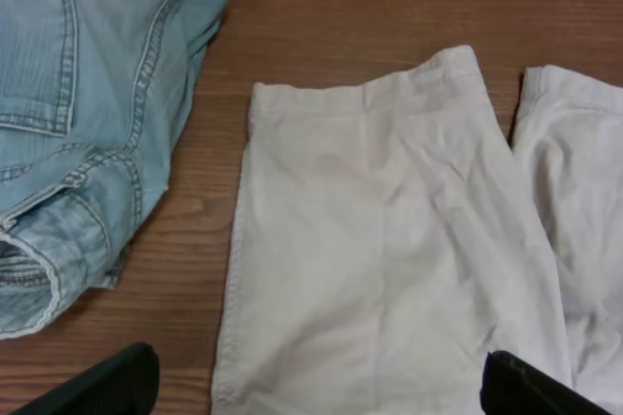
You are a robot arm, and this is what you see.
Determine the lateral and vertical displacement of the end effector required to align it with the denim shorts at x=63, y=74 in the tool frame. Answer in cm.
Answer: 17.7 left / 4.4 up
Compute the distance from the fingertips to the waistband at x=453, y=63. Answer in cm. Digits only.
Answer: 33.6
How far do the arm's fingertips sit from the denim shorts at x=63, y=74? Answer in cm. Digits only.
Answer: 28.3
